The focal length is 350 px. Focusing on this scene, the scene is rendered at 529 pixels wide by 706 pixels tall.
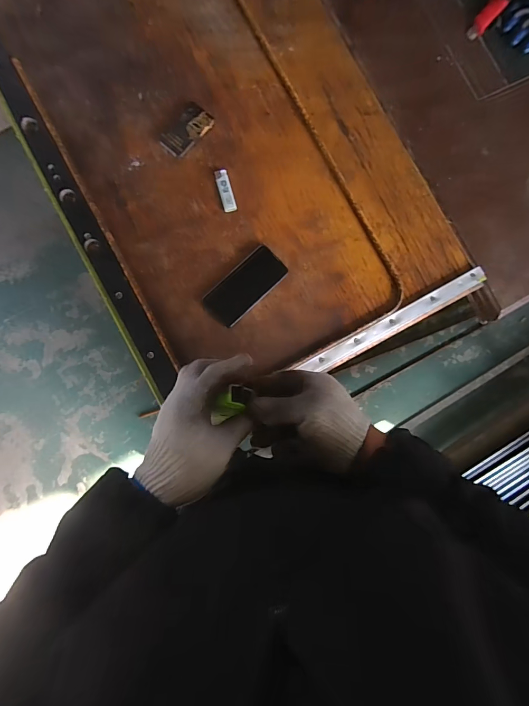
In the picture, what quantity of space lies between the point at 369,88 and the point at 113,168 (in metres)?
0.534

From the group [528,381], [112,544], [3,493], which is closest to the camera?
[112,544]

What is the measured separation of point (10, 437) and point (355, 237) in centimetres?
136.2

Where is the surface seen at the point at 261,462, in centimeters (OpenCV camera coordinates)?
(-0.4, 11.8, 38.2)

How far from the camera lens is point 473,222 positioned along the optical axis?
0.714 metres

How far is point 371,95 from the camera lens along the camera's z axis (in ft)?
2.353

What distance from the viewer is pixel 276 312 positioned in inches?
25.66

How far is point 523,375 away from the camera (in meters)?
1.478

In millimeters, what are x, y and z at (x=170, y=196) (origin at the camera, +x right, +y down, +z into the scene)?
(-175, -291, 658)

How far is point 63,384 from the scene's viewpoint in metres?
1.323

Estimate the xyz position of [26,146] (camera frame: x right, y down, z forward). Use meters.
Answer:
(-0.424, -0.368, 0.628)

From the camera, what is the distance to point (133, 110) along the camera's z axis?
26.27 inches

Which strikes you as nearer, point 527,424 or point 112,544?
point 112,544

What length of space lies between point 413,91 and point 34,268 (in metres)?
1.398

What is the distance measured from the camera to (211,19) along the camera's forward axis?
0.704m

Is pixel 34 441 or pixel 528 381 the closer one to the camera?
pixel 34 441

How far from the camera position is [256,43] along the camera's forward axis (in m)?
0.706

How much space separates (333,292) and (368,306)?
0.234 feet

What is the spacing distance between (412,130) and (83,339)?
1.249m

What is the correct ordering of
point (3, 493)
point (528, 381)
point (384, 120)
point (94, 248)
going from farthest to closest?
point (528, 381) → point (3, 493) → point (384, 120) → point (94, 248)

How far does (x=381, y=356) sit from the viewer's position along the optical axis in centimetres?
145.3

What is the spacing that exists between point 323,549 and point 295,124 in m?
0.728

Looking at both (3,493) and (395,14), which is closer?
(395,14)
